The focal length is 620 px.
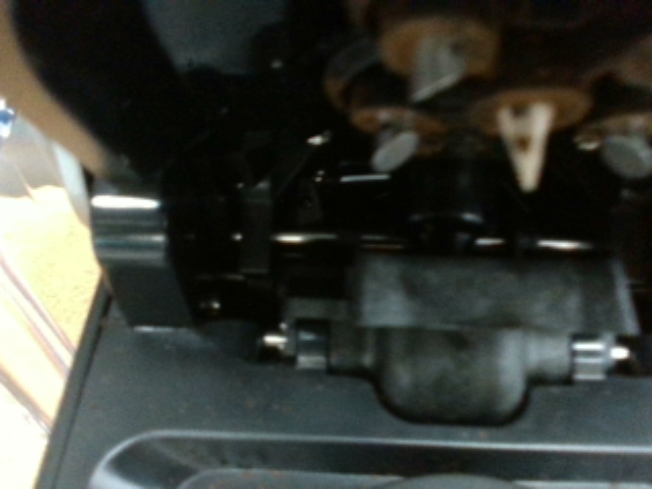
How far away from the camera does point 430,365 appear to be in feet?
0.303

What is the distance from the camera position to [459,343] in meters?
0.092

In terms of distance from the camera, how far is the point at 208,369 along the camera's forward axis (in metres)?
0.098

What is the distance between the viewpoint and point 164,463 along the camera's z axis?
0.310 feet

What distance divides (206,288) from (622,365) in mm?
70

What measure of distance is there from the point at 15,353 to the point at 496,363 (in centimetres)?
12.4

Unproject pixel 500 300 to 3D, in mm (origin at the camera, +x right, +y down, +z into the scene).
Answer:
(19, 7, 72)

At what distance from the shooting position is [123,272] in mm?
92

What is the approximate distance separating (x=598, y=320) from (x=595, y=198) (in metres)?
0.050

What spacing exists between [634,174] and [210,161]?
0.061 m

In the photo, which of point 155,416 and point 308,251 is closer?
point 155,416

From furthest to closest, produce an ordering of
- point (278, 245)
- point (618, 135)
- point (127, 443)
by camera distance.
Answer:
point (278, 245) > point (127, 443) > point (618, 135)

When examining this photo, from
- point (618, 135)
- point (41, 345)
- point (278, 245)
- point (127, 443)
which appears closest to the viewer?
point (618, 135)

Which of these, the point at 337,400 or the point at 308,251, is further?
the point at 308,251

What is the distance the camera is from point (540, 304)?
0.072 meters

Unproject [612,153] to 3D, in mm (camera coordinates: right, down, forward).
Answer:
(27, -9, 62)

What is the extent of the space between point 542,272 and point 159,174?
4.9 centimetres

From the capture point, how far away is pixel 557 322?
0.070 m

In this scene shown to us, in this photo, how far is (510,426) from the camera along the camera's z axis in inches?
3.64

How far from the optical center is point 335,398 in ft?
0.312

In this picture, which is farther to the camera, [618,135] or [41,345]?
[41,345]

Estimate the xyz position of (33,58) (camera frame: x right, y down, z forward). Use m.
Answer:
(-0.024, -0.015, 0.050)

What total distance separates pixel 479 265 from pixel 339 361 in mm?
34
